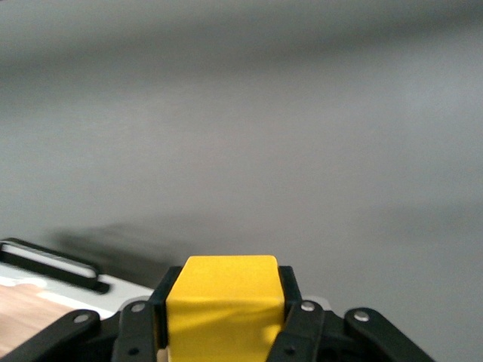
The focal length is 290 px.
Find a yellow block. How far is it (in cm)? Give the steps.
Position in the image: (225, 301)
Opposite edges: (167, 308), (283, 308)
Span in pixels = 283 - 167 = 116 px
True span ≈ 4.5 cm
Depth = focal length · true span / span in pixels = 290 · 4.5 / 116 = 11.2 cm
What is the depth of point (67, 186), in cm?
55.1
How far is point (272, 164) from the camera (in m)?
0.504
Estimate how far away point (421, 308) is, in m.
0.521
